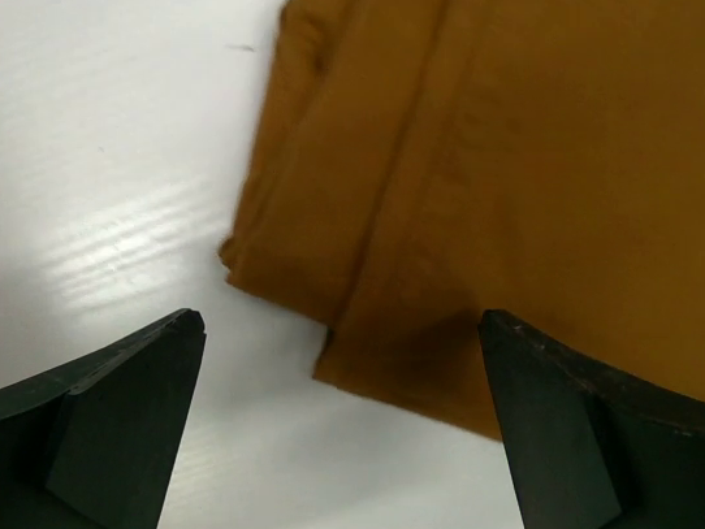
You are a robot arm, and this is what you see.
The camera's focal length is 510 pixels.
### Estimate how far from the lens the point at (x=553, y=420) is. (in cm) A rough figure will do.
10 cm

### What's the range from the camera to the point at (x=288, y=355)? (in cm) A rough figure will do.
19 cm

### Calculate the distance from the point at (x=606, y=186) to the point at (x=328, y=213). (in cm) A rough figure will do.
9 cm

